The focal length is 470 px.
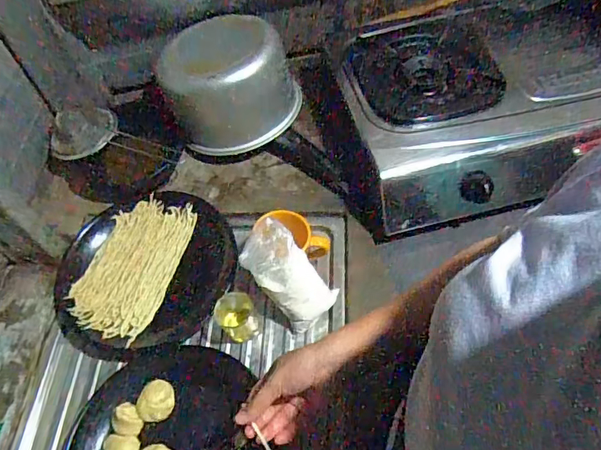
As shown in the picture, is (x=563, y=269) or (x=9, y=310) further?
(x=9, y=310)

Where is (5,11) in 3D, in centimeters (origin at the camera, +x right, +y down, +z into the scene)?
(-40.7, -29.6, 66.5)

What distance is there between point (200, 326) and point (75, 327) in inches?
6.64

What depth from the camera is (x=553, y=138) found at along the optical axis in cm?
67.2

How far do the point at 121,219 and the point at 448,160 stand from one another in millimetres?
507

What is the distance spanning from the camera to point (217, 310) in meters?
0.644

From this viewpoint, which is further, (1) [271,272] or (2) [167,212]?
(2) [167,212]

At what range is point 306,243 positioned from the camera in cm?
65.3

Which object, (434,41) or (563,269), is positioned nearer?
(563,269)

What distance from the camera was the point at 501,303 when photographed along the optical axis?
26.3 cm

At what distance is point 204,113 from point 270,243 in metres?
0.312

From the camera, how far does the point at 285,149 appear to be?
799 millimetres

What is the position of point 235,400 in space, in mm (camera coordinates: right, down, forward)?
(-81, 220, 594)

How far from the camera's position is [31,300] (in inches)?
27.43

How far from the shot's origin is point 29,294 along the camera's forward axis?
0.701m

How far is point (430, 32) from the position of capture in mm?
711

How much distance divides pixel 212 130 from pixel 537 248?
2.134 feet

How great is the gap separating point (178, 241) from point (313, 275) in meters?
0.229

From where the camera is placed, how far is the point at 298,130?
2.610 ft

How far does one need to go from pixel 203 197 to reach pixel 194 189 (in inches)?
0.84

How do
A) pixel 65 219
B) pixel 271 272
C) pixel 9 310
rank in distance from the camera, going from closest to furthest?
1. pixel 271 272
2. pixel 9 310
3. pixel 65 219

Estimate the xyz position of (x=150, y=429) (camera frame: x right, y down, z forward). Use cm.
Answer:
(-18.3, 25.1, 58.4)

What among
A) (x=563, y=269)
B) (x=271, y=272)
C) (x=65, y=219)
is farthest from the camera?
(x=65, y=219)
